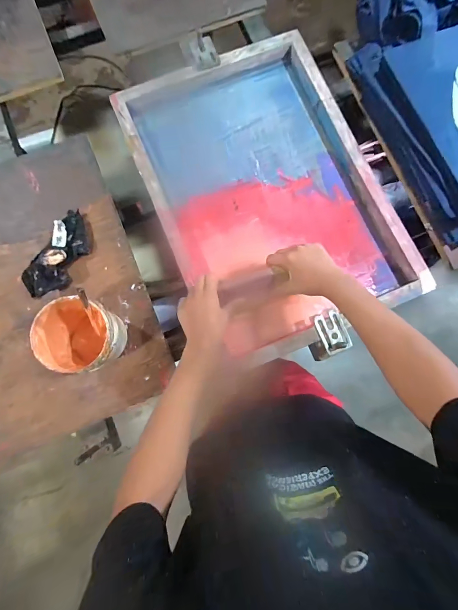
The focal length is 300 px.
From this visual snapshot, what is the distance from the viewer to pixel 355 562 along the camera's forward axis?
0.228m

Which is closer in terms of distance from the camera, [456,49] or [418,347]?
[418,347]

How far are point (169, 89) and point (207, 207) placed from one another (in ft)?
0.949

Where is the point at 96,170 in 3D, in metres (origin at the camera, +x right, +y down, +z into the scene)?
(-0.296, -0.299, 0.676)

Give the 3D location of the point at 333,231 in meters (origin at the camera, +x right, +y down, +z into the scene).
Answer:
(0.223, -0.157, 0.649)

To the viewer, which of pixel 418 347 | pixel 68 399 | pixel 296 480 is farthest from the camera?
pixel 68 399

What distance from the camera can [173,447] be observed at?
1.368 feet

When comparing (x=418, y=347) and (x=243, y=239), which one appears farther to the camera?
(x=243, y=239)

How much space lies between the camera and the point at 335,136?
2.253ft

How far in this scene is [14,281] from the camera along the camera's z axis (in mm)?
632

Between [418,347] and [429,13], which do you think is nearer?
[418,347]

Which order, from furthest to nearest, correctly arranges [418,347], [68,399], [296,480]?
[68,399]
[418,347]
[296,480]

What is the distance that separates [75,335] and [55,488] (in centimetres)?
118.2

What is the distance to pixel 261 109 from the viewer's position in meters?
0.698

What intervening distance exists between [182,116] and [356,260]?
50.3 centimetres

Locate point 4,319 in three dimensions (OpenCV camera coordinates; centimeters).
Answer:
(-45.6, 2.9, 61.8)

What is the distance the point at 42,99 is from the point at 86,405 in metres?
2.028

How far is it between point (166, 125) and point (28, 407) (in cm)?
66.1

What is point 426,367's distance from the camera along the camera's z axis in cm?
38.6

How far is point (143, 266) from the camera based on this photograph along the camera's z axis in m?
1.138

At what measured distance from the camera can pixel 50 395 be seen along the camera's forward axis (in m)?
0.590

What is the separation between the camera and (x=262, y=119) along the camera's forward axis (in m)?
0.696

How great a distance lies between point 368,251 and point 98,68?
195.5 centimetres
